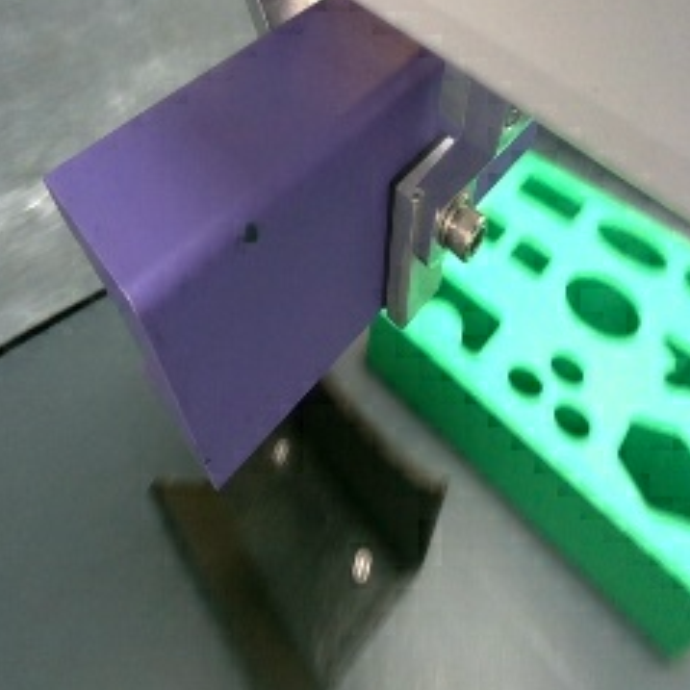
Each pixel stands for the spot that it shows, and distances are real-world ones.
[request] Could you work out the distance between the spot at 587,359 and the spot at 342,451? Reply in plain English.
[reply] Straight line: 16.7 cm.
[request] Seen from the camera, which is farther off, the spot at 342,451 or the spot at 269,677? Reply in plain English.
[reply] Probably the spot at 342,451.
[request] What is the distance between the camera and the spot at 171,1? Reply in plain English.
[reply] Around 41.2 cm.
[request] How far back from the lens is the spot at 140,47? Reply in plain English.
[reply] Estimated at 39.4 cm.
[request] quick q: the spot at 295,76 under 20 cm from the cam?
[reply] Yes.
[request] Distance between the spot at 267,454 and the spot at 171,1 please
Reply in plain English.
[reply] It's about 33.6 cm.
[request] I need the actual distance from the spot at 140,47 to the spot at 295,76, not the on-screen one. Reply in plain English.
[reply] Roughly 35.7 cm in a straight line.
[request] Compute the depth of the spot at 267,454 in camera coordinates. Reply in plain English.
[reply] About 29.6 cm.
